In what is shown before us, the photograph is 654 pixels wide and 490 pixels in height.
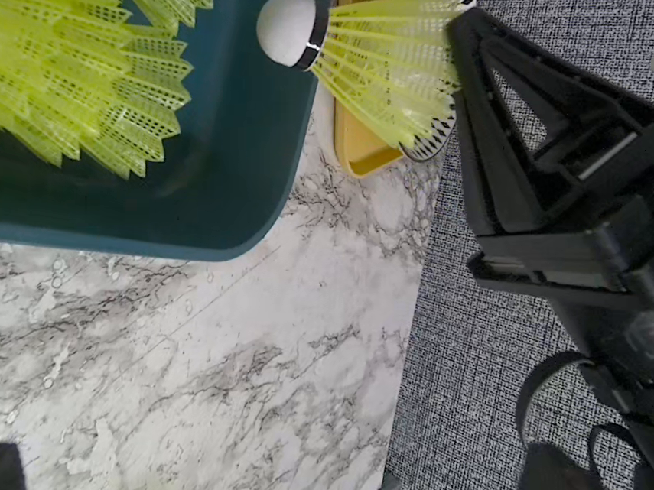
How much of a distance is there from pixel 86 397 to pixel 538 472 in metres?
0.232

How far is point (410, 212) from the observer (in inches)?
23.49

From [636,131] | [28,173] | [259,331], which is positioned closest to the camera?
[636,131]

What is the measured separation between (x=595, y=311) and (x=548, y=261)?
0.94 inches

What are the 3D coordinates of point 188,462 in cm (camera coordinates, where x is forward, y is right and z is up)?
(34.9, -9.3, -13.3)

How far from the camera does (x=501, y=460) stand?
710 mm

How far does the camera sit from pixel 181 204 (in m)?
0.262

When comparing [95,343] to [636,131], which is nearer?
[636,131]

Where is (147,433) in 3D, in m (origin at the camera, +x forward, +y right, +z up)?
(0.308, -0.108, -0.104)

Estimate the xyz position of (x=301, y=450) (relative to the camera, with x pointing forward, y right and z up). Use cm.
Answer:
(48.9, -2.6, -17.1)

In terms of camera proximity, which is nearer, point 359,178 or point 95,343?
point 95,343

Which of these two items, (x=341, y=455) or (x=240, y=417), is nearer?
(x=240, y=417)

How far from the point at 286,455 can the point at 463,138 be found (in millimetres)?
352

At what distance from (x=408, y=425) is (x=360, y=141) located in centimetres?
45.0

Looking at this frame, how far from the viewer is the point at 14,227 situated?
0.464 ft

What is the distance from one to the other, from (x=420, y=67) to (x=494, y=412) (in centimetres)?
60.2

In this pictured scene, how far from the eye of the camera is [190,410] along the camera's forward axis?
0.338 m

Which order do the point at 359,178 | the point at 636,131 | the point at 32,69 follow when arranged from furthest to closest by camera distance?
1. the point at 359,178
2. the point at 636,131
3. the point at 32,69

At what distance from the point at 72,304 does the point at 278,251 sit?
0.561 ft

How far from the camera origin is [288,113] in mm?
260

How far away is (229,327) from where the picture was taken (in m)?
0.354

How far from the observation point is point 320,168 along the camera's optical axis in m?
0.410

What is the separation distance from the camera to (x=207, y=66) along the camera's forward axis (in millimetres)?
271
